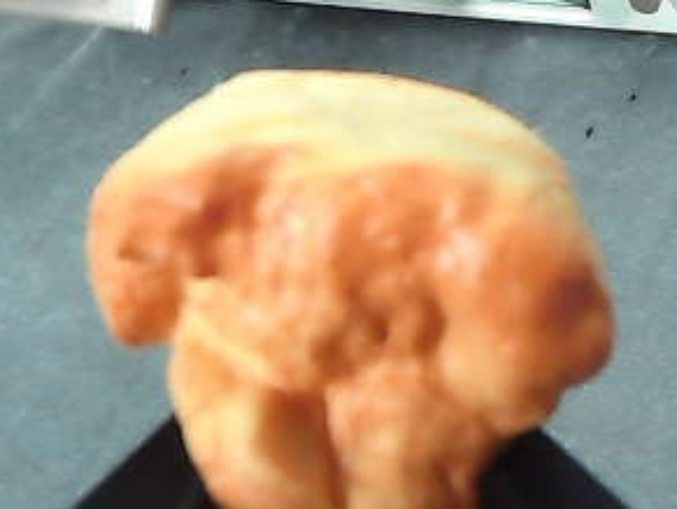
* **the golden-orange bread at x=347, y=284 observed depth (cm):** 8
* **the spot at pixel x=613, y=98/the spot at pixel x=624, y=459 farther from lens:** spot at pixel x=613, y=98
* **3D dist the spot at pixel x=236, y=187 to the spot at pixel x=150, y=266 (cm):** 1
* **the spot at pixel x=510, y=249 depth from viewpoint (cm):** 8
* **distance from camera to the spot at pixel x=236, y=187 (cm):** 9
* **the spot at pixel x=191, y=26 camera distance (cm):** 54
